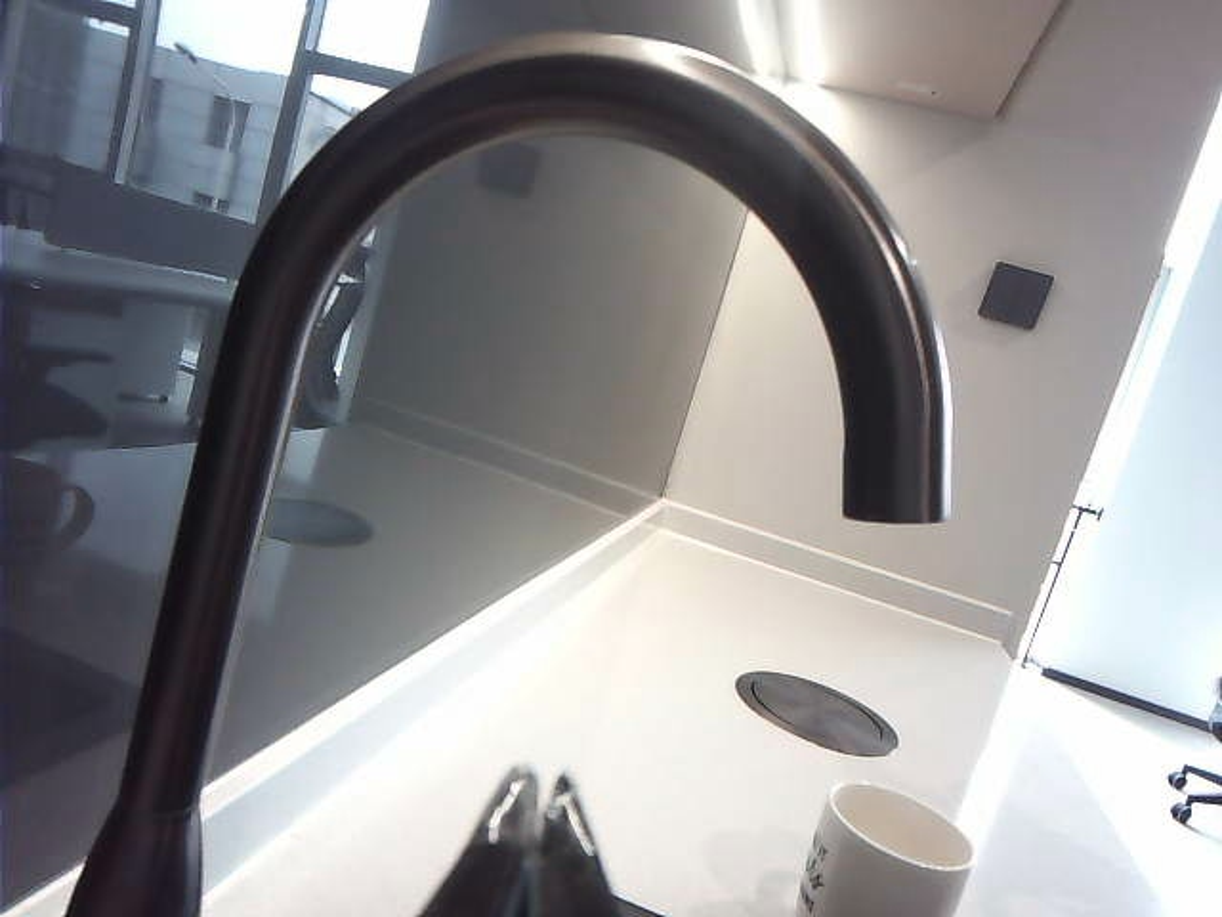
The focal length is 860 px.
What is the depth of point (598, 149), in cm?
73.0
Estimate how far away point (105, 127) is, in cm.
29.1
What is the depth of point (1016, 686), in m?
1.143
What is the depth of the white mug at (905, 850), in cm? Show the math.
Actual size ≈ 9.1 cm
Endpoints: (812, 850), (970, 850)
Size in pixels = 970 − 812 = 158 px
Depth = focal length × actual size / size in pixels = 860 × 9.1 / 158 = 49.5 cm
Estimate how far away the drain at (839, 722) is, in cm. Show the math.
Actual size ≈ 16.4 cm
Endpoints: (737, 680), (895, 746)
Size in pixels = √((895 − 737)² + (746 − 680)²) = 171 px
Depth = focal length × actual size / size in pixels = 860 × 16.4 / 171 = 82.5 cm
